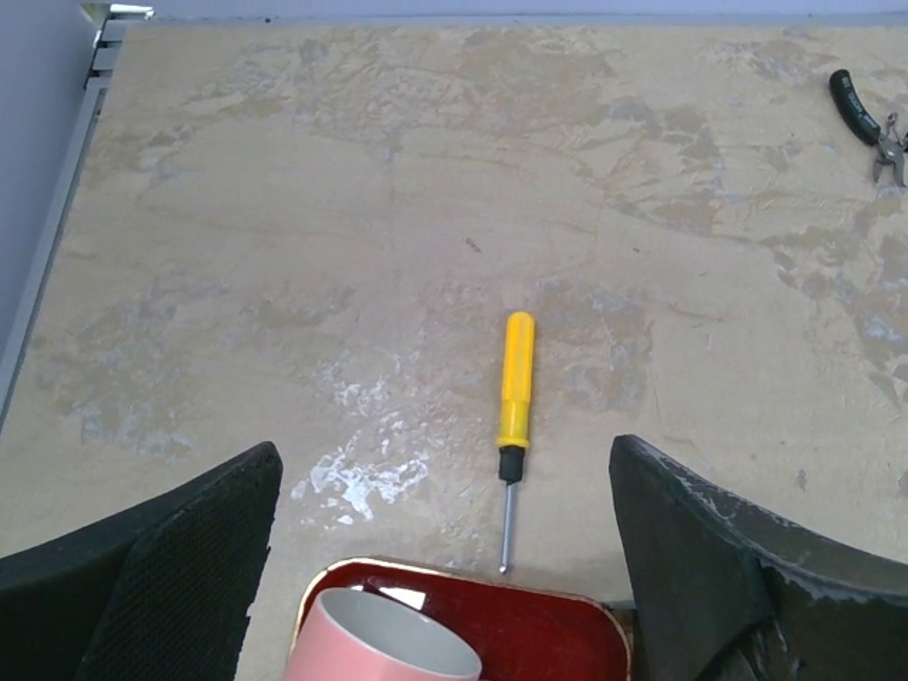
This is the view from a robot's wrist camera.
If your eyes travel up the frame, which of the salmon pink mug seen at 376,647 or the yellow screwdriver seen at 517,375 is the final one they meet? the yellow screwdriver
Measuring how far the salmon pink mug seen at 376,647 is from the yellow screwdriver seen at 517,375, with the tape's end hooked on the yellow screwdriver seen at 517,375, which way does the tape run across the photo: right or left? left
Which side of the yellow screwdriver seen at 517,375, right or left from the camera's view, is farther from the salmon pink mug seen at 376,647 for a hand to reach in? right
